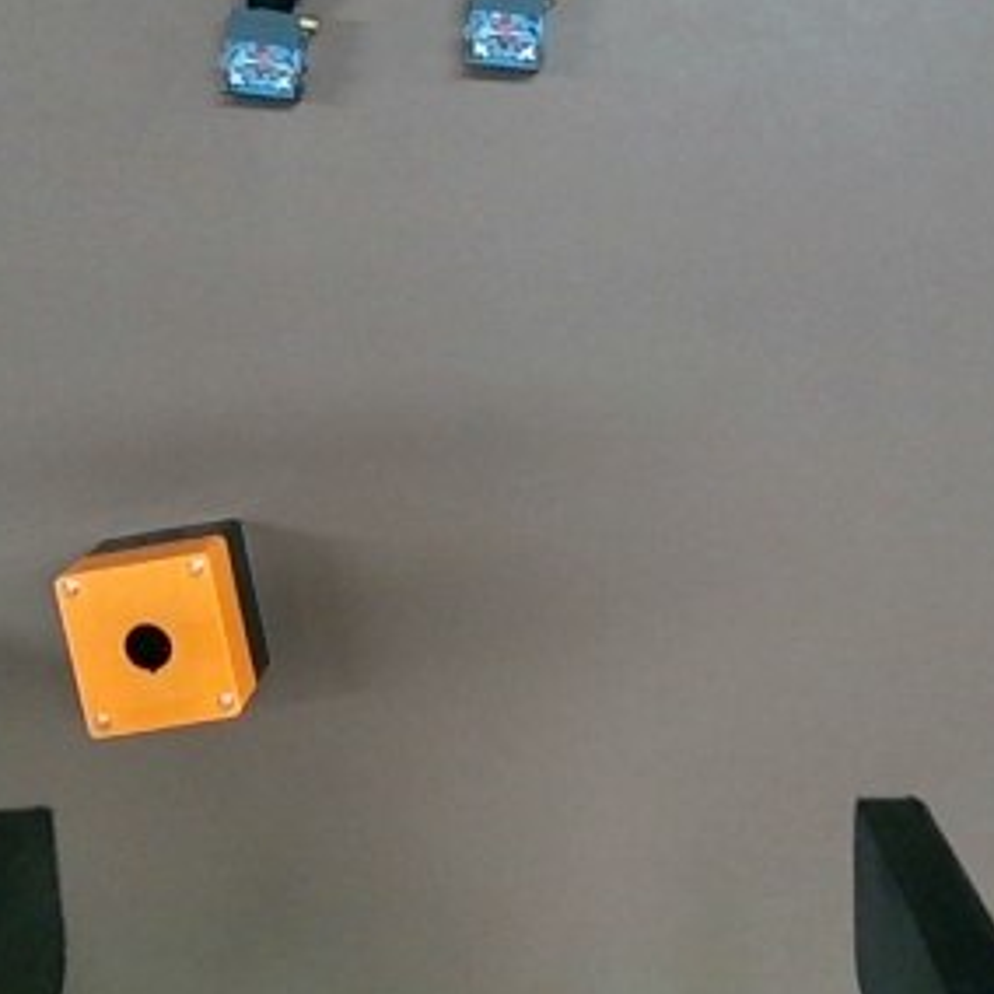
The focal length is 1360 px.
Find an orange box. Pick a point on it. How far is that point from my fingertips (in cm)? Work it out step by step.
Where the fingertips would meet: pixel (457, 827), depth ≈ 16.4 cm
Orange box: pixel (162, 610), depth ≈ 61.0 cm
Ahead = object depth - fingertip depth = 61.0 - 16.4 = 44.6 cm
Right of the fingertips ≈ -16.3 cm
Down from the fingertips ≈ 6.5 cm
Distance = √(ahead² + right² + down²) = √(44.6² + (-16.3)² + 6.5²) = 47.9 cm
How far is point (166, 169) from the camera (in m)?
0.65
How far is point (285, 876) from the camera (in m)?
0.69
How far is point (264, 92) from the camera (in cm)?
61.9
